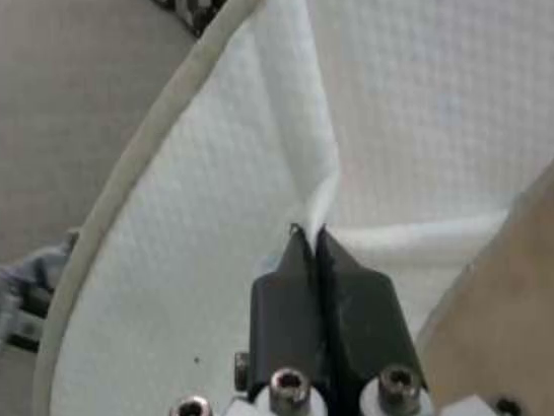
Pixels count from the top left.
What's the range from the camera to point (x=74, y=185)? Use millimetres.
963 mm

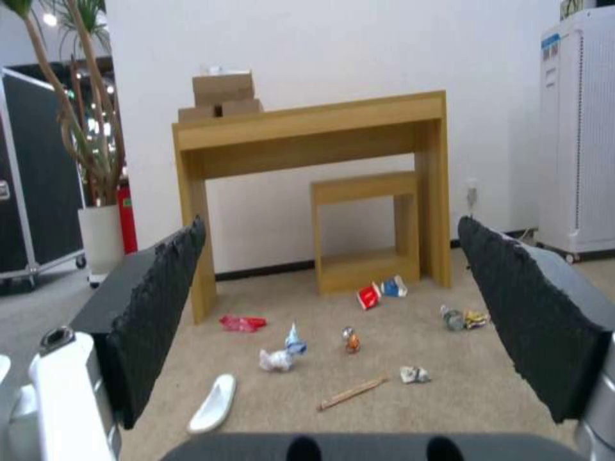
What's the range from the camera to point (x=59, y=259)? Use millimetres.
2700 mm

